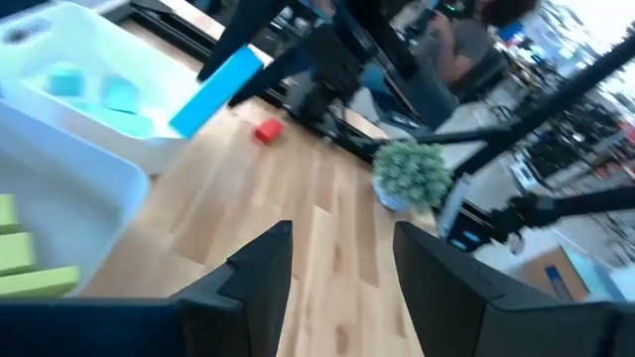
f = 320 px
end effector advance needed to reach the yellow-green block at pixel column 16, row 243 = 12.6cm.
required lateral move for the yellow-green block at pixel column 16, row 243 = Left.
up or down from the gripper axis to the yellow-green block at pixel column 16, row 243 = Down.
